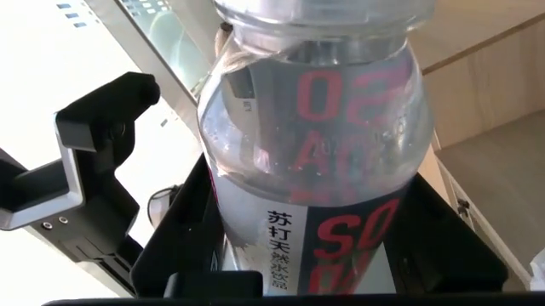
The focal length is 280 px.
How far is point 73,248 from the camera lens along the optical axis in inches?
10.01

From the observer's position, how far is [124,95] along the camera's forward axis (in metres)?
0.197

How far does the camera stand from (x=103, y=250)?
0.833ft

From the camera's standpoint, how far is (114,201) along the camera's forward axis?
0.784ft

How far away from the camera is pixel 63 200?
0.716 ft

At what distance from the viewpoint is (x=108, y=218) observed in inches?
9.43

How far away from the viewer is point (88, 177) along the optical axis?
0.208 metres

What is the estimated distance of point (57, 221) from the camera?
23.3 centimetres

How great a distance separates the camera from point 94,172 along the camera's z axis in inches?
8.30
